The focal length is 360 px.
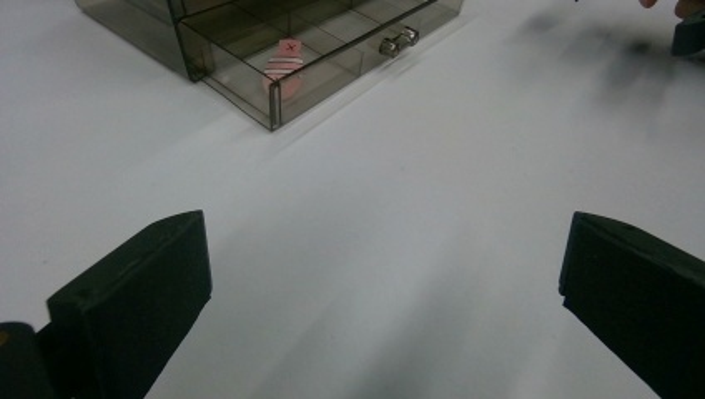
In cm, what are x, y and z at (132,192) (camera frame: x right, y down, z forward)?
(-10.4, -0.4, 17.0)

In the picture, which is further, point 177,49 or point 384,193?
point 177,49

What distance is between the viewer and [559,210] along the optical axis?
18.9cm

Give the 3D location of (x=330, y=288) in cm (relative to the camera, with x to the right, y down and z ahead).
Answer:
(-0.9, 3.7, 15.0)

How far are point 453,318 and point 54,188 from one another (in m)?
0.189

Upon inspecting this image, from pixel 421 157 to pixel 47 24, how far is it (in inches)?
10.70

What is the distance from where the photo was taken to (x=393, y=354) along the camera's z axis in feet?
0.447

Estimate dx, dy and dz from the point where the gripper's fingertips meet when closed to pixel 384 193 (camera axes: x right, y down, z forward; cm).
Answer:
(0.7, -1.1, 7.1)

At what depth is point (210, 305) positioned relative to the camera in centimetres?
14.0

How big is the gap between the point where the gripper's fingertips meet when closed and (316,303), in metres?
0.053

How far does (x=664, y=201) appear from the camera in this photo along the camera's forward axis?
7.90 inches

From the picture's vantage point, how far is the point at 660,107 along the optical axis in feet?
0.852

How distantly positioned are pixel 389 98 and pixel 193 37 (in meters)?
0.121

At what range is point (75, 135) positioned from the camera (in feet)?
0.617

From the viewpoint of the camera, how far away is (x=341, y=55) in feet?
0.689

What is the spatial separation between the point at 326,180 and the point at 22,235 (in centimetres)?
13.3

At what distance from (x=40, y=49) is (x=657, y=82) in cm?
44.3

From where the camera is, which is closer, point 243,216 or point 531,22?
point 243,216

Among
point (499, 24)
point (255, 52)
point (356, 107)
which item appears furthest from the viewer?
point (499, 24)

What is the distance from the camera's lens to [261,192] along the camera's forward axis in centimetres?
17.8

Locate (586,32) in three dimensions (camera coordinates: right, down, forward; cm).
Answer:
(21.1, -15.1, 32.4)

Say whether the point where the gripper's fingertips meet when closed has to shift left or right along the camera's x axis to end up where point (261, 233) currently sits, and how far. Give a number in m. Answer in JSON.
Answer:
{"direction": "left", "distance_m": 0.051}

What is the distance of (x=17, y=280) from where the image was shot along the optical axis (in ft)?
0.457

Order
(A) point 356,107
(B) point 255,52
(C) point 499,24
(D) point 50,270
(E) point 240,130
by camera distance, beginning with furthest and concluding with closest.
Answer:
1. (C) point 499,24
2. (B) point 255,52
3. (A) point 356,107
4. (E) point 240,130
5. (D) point 50,270

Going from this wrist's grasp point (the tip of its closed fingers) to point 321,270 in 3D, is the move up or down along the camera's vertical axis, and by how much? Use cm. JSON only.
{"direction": "down", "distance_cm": 2.3}

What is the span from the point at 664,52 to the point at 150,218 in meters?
0.418
